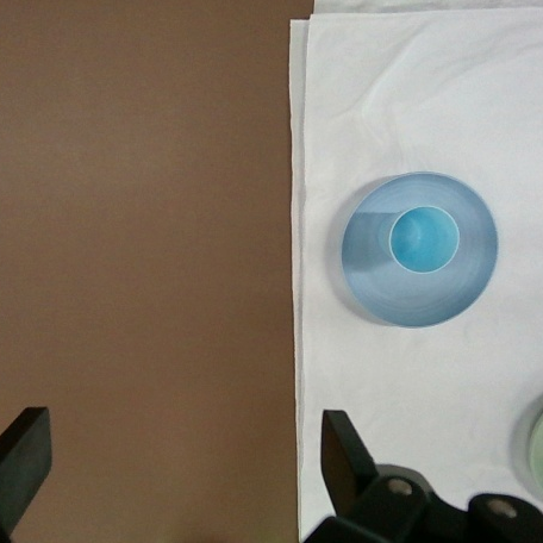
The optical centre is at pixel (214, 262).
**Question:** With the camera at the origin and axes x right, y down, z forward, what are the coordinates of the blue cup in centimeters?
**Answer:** (26.6, -2.8, 58.1)

